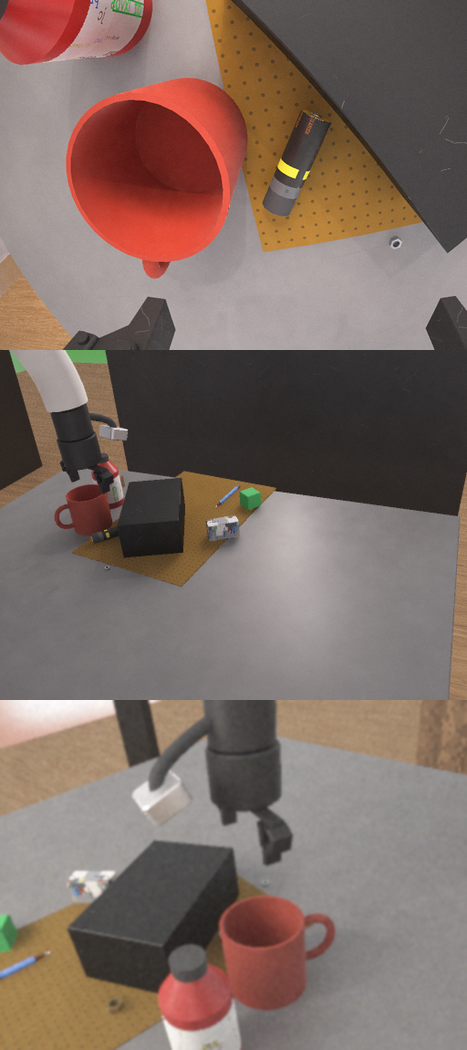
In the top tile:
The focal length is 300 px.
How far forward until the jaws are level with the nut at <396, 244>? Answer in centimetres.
Approximately 13.0 centimetres.
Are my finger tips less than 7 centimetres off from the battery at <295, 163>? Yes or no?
No.
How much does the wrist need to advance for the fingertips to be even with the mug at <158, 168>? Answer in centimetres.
Approximately 12.5 centimetres.
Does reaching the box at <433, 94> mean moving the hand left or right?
Right.
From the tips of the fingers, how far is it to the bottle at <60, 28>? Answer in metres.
Approximately 0.152 metres.
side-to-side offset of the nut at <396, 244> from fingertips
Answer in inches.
Right by 3.5 inches.
